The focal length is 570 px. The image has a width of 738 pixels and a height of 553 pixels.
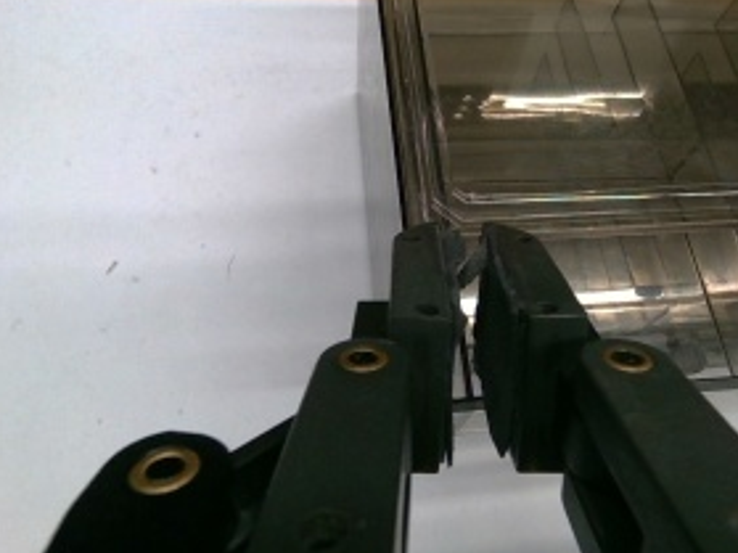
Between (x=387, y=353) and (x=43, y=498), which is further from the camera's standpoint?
(x=43, y=498)

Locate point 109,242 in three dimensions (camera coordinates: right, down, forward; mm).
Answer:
(-97, -13, 224)

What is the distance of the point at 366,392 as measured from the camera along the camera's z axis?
0.224 feet

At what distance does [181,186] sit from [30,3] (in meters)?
0.13

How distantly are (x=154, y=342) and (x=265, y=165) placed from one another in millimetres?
83

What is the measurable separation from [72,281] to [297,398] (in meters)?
0.09

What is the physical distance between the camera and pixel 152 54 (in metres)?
0.26

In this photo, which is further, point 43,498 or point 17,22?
point 17,22

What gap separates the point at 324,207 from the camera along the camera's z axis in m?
0.23

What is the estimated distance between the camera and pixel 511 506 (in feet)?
0.61

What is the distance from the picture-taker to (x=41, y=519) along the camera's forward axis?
7.25 inches

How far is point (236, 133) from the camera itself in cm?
24.6

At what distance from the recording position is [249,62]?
0.26 meters

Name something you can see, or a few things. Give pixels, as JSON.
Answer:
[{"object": "box", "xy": [678, 146]}]

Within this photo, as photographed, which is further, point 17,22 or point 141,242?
point 17,22

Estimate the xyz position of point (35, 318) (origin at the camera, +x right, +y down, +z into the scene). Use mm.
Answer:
(-116, 15, 211)

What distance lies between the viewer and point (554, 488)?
189mm

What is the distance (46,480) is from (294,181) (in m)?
0.13
